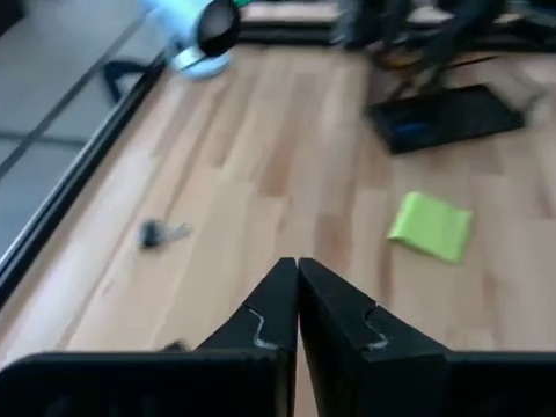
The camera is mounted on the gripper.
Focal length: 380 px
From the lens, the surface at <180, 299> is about 0.39 m away.
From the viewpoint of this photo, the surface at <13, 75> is 2.44 m away.
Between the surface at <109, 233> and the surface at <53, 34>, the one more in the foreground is the surface at <109, 233>.
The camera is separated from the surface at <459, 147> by 0.51 m.
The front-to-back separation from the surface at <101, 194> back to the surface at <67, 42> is 2.19 m.
